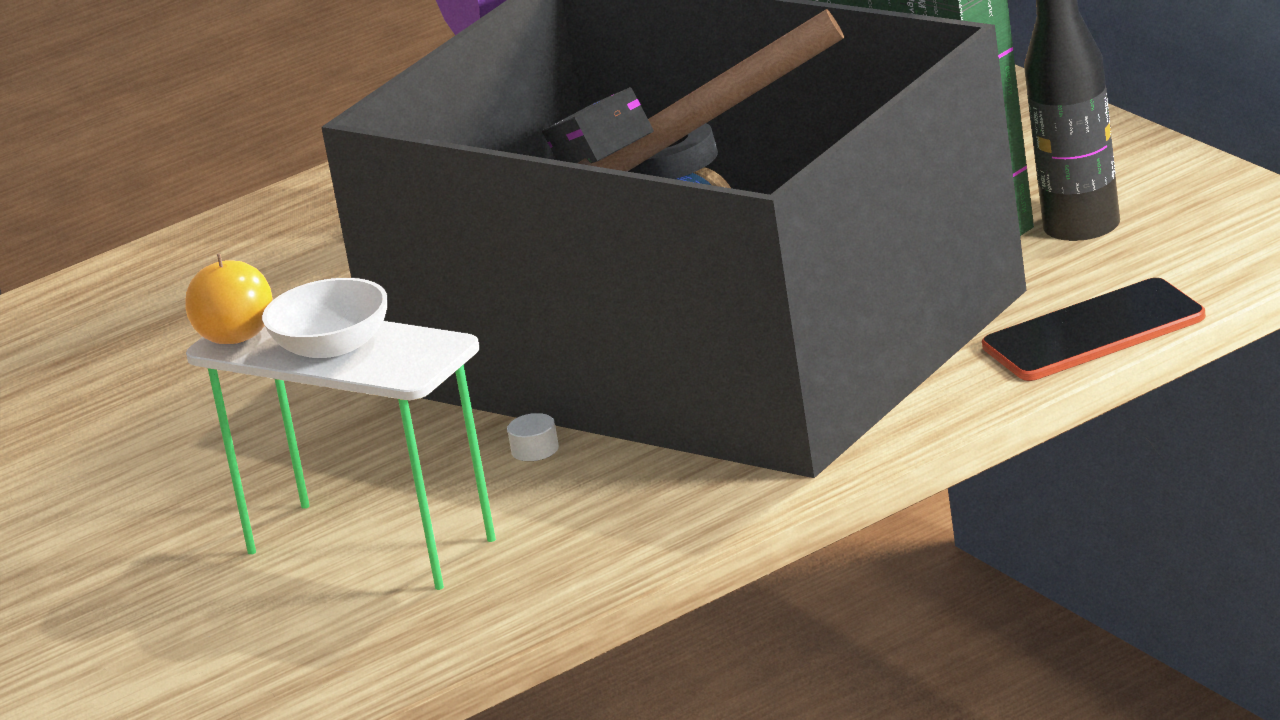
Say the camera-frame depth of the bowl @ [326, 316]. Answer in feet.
10.2 ft
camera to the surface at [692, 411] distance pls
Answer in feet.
10.4 ft
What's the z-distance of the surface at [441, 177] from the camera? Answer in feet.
10.5 ft
